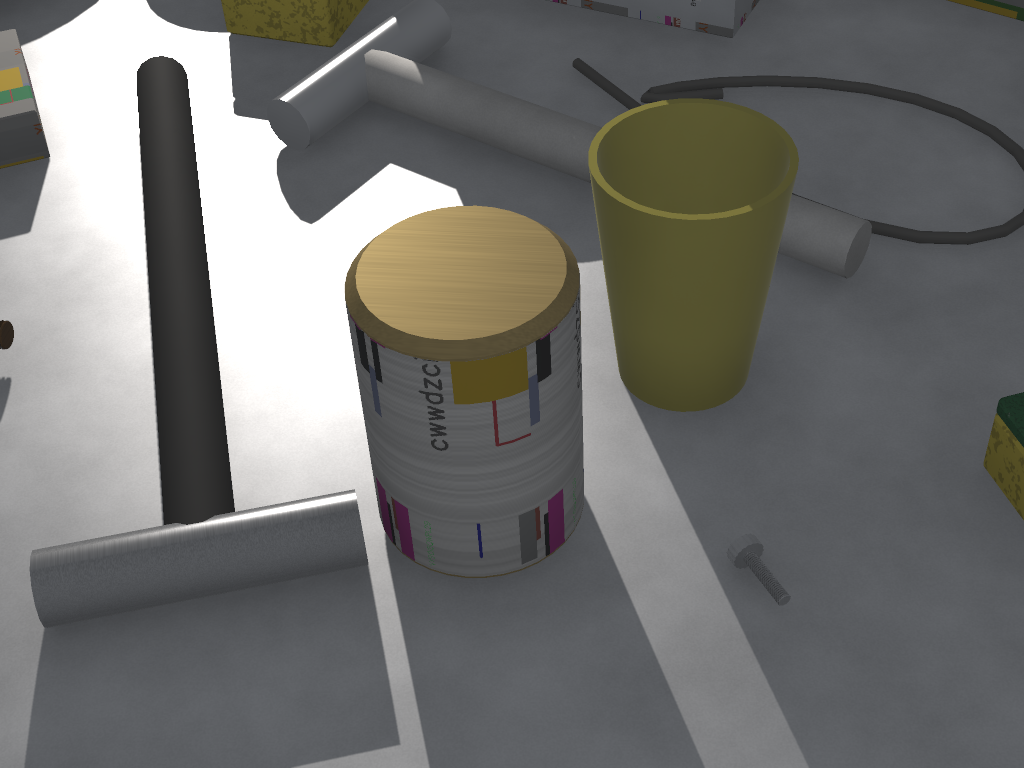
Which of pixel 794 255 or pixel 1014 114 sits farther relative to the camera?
pixel 1014 114

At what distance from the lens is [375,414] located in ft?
1.58

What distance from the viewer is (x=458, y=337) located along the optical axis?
1.461ft

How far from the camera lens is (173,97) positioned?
0.71 metres

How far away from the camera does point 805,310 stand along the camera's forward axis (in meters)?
0.61

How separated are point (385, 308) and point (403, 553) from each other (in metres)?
0.11

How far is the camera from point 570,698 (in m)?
0.48

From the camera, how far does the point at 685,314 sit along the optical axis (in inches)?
20.97

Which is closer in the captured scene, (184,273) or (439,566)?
(439,566)

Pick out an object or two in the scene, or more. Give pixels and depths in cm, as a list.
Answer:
- can [471,387]: 45.2 cm

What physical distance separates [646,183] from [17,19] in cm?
42.5

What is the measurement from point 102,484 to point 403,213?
19.1 centimetres

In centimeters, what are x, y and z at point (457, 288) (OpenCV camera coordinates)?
(-1.7, -2.9, 46.2)

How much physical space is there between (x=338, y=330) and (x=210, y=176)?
132 millimetres

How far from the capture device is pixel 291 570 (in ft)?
1.67

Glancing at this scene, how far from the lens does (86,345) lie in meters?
0.62

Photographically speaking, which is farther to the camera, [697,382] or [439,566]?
[697,382]

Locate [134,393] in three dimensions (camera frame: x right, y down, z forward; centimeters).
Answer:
(-15.0, 0.4, 59.6)
